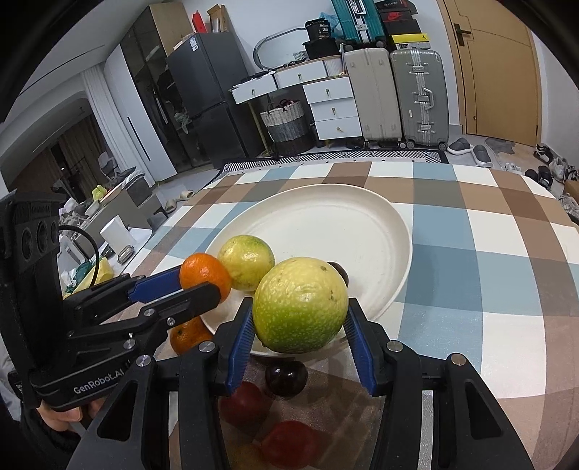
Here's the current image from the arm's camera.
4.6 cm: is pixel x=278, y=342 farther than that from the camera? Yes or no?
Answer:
yes
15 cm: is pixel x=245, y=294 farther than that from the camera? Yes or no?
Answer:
yes
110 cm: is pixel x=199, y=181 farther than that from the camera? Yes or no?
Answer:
yes
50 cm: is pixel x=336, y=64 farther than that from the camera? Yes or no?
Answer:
yes
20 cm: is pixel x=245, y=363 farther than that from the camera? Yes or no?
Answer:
no
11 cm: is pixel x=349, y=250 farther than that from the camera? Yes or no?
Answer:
yes
